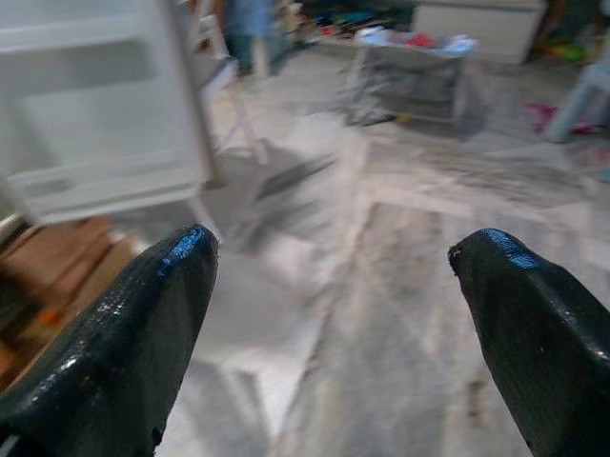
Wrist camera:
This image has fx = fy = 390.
Find which of the spot at pixel column 303, row 330 and the spot at pixel column 457, row 268 lies farther from the camera.
=> the spot at pixel column 303, row 330
The spot at pixel column 416, row 416 is it farther from camera than the spot at pixel column 299, row 295? Return a boolean.
=> false
Who is nearer to the camera, the spot at pixel column 276, row 318 or the spot at pixel column 306, row 245?
=> the spot at pixel column 276, row 318
What distance separates the spot at pixel column 299, row 295 from the spot at pixel column 486, row 312?
=> 0.934 metres
Give the depth of the spot at pixel column 486, row 312 relative to the camera.
=> 0.087 metres
